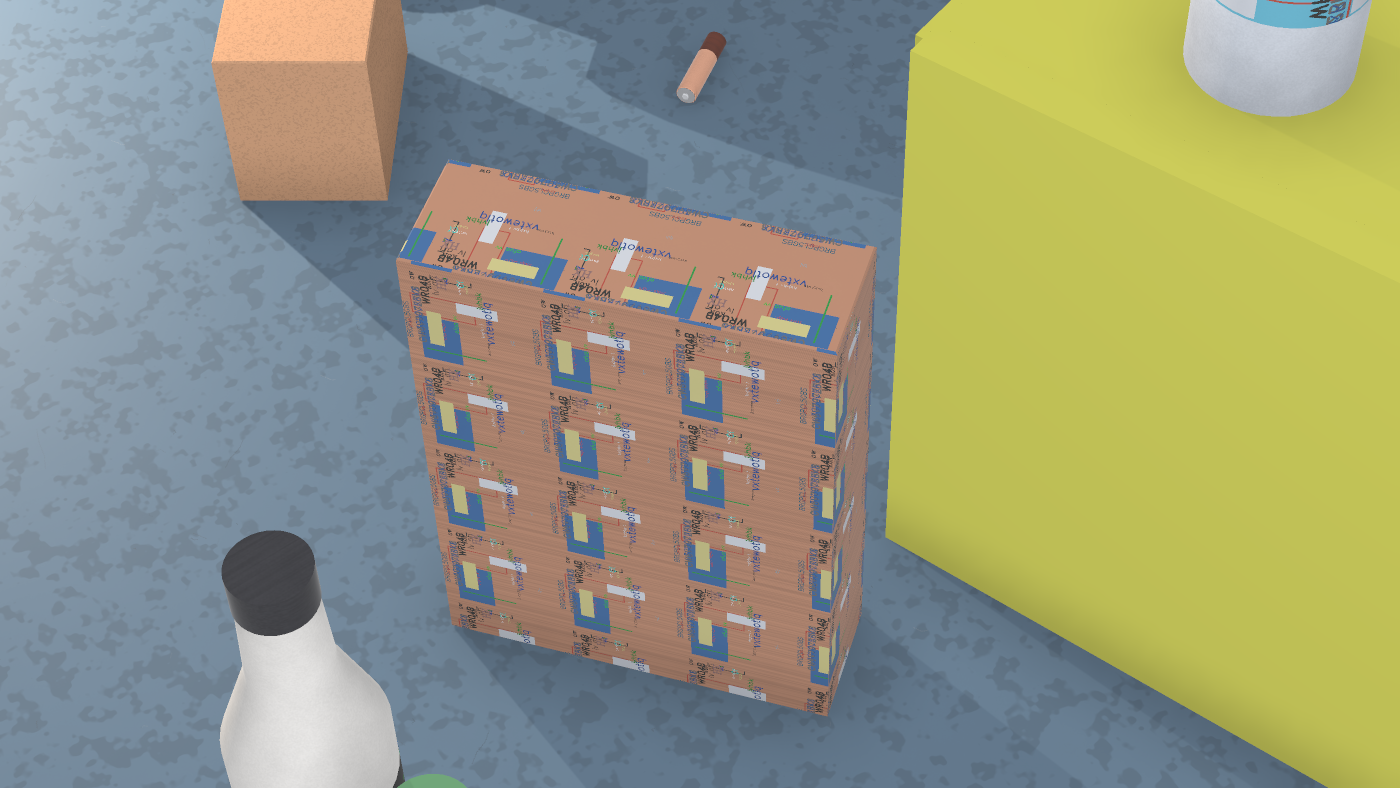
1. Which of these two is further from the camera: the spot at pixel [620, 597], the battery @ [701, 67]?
That would be the battery @ [701, 67].
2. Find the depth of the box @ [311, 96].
Close to 1245 mm.
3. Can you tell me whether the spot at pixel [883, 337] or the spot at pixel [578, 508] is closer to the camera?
The closer one is the spot at pixel [578, 508].
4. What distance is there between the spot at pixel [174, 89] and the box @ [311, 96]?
Somewhere around 137 mm.
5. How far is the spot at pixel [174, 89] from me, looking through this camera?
1351 mm from the camera.
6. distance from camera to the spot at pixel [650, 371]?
Roughly 965 mm.
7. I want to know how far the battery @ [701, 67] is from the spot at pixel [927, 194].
Looks like 369 mm.
